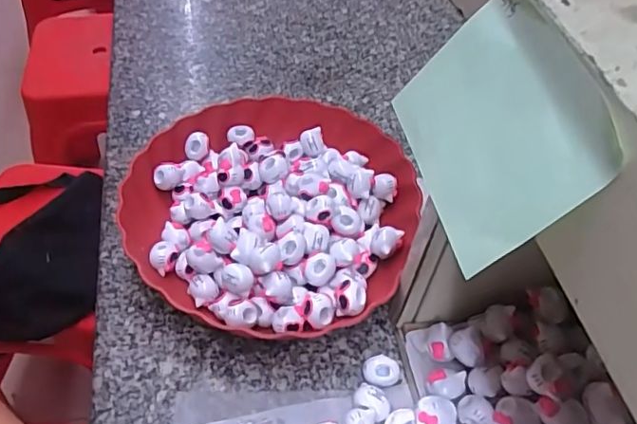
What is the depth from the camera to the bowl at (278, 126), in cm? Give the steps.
Opposite edges: (116, 217), (419, 217)
Actual size across the view ≈ 26.1 cm
Size in pixels = 419 - 116 = 303 px
Focal length ≈ 550 px
Depth = focal length × actual size / size in pixels = 550 × 26.1 / 303 = 47.4 cm
